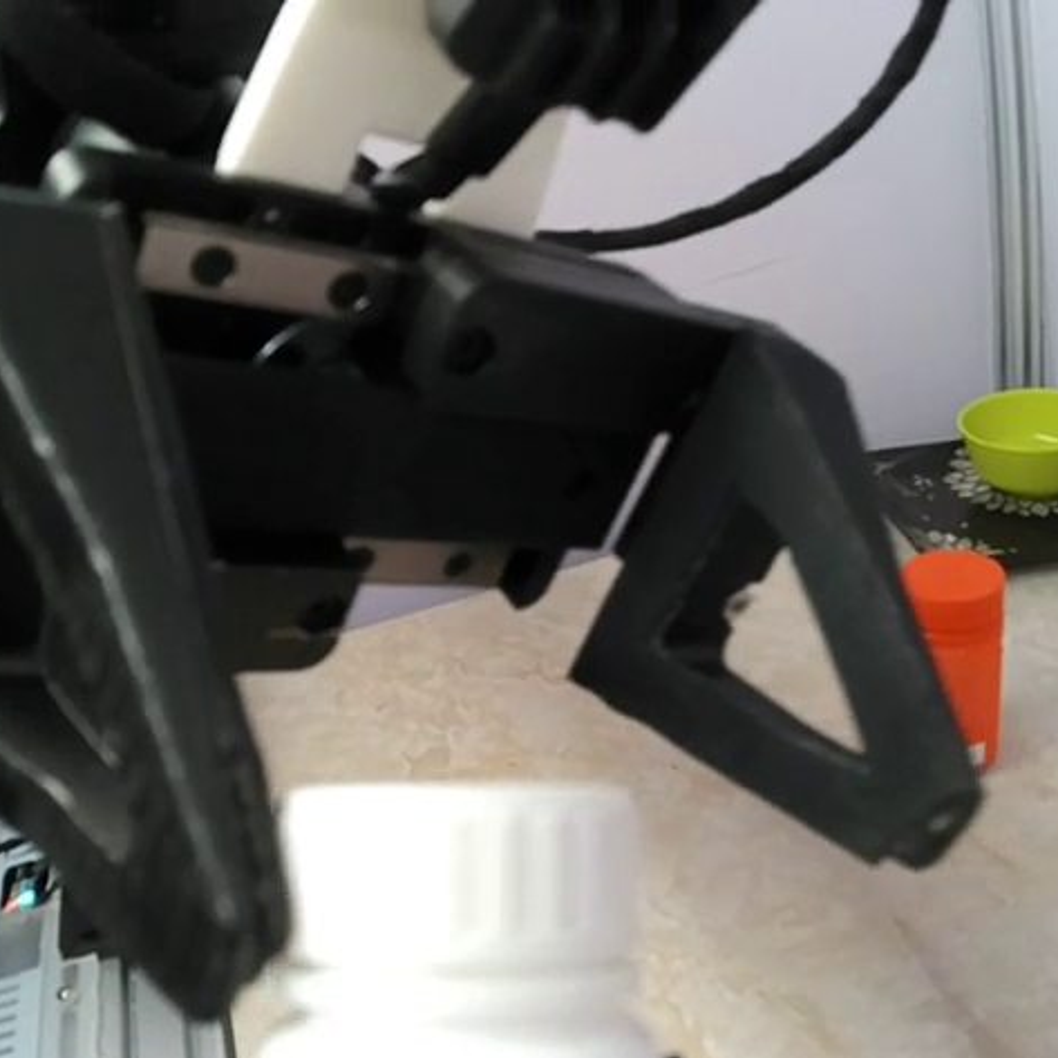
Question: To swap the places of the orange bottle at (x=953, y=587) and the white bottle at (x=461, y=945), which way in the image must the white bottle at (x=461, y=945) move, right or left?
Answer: right

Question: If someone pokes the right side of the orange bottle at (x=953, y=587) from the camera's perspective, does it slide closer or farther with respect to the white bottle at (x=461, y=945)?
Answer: closer

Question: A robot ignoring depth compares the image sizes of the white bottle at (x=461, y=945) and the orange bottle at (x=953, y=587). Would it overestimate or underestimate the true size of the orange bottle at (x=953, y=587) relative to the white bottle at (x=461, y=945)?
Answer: underestimate

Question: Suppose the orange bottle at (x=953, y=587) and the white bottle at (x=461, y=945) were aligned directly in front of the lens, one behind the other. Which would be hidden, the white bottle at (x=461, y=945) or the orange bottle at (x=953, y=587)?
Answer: the orange bottle

